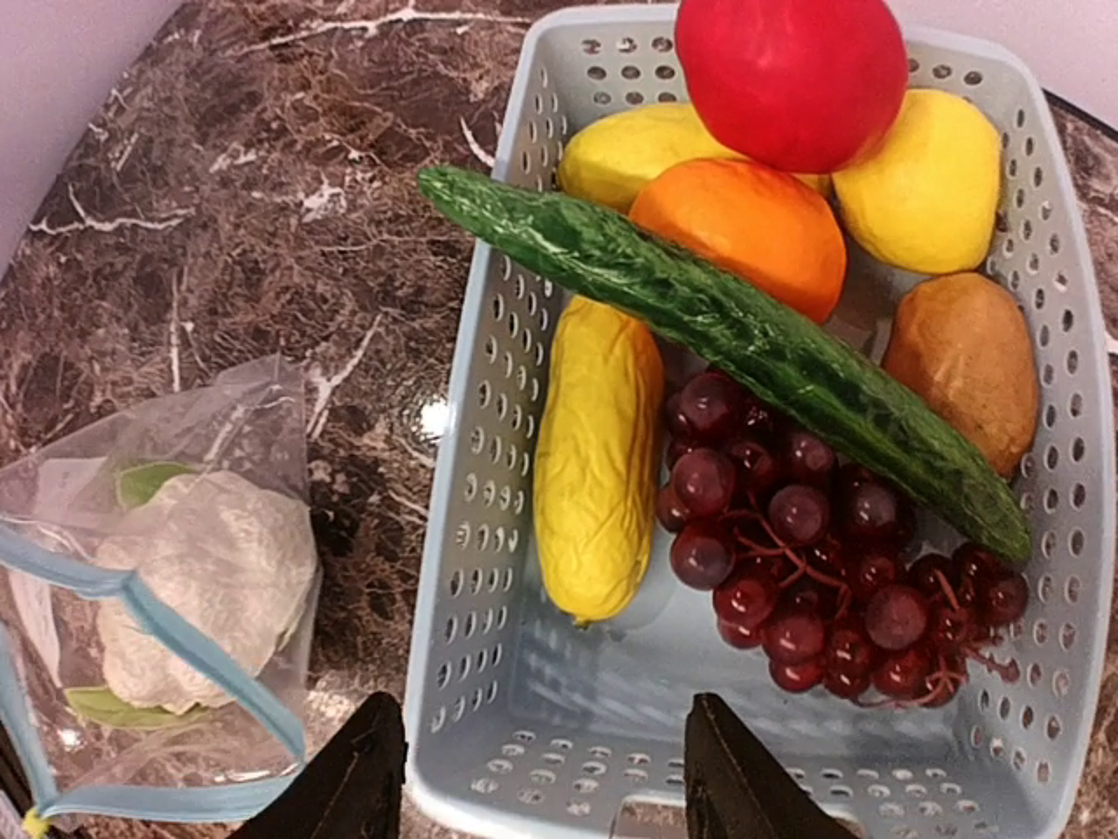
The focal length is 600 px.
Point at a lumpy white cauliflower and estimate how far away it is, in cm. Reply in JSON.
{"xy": [222, 546], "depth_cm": 21.2}
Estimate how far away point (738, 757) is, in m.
0.070
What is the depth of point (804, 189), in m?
0.182
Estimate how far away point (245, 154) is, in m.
0.347
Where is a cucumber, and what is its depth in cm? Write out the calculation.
Position in the image: (587, 249)
Opposite edges: (723, 368), (767, 296)
Apparent size = √((767 − 723)² + (368 − 296)²) = 84 px
Physical size ≈ 2.5 cm
Distance = focal length × physical size / apparent size = 600 × 2.5 / 84 = 17.9 cm
